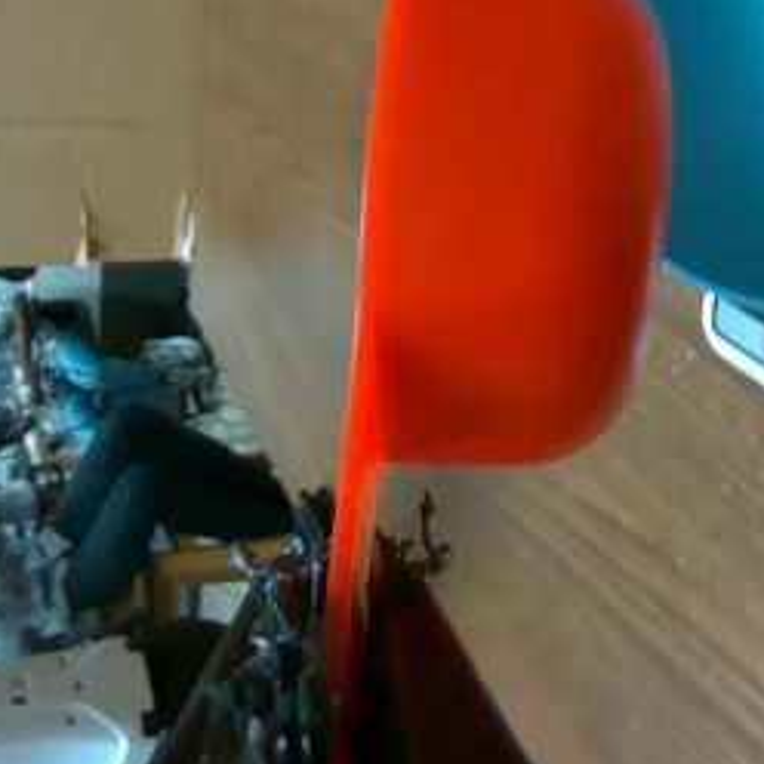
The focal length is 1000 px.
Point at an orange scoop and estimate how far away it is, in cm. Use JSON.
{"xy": [516, 174], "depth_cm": 8.8}
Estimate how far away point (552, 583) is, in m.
0.455
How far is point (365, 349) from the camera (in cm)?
8.7
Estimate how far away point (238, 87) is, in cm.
85.5
